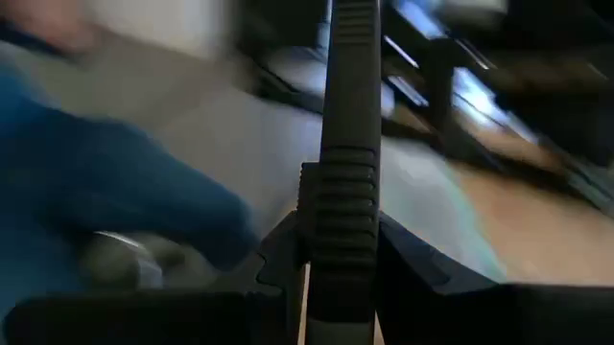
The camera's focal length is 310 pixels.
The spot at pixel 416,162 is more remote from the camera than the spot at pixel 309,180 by 16 in.
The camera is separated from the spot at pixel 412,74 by 8 in.
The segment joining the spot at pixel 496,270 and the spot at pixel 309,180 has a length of 17 in.
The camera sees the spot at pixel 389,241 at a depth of 3 in.
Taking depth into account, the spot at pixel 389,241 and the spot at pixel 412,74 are 6 in apart.
